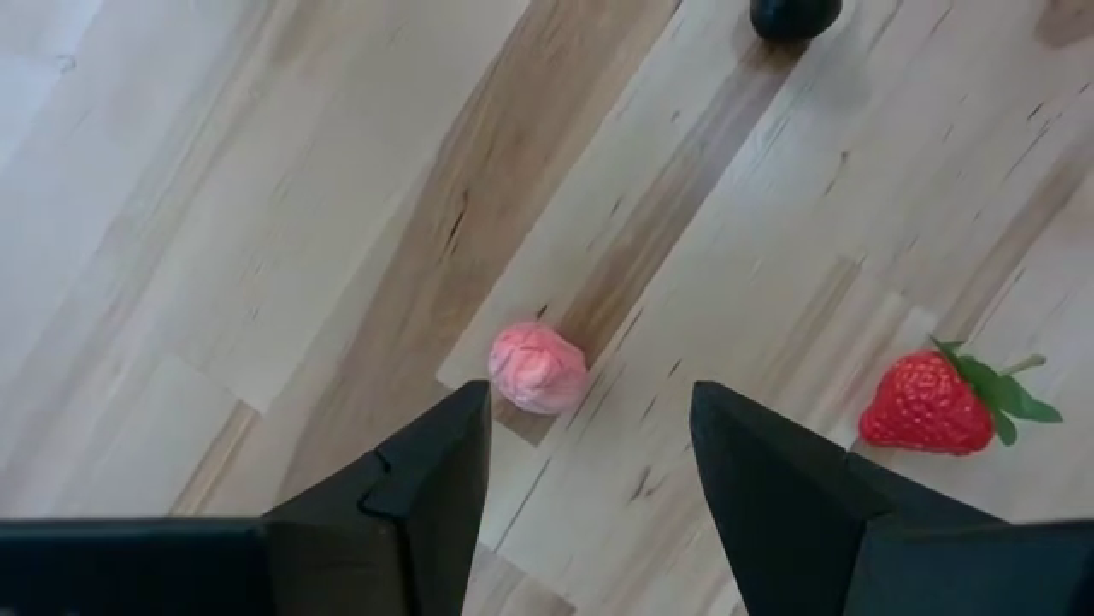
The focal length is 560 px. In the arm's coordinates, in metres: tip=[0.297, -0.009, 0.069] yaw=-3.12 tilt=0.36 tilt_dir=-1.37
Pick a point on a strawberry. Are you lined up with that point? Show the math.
Strawberry: at (947, 402)
Spot straight below the gripper: (596, 369)
Offset right in the picture ≈ 0.102 m
Offset up in the picture ≈ -0.007 m
Picture right, in the arm's axes = (cos(yaw), sin(yaw)) = (cos(-3.12), sin(-3.12)) = (-1.000, -0.022)
Picture up, in the arm's axes = (-sin(yaw), cos(yaw)) = (0.022, -1.000)
Move = offset right · picture right + offset up · picture up = 0.102 · (-1.000, -0.022) + (-0.007) · (0.022, -1.000) = (-0.102, 0.005) m
Goal = tip + move = (0.297, -0.009) + (-0.102, 0.005) = (0.195, -0.004) m
Distance to move = √((-0.102)² + 0.005²) = 0.102 m
Lined up (within 0.02 m)? 0.102 ≥ 0.02, so no
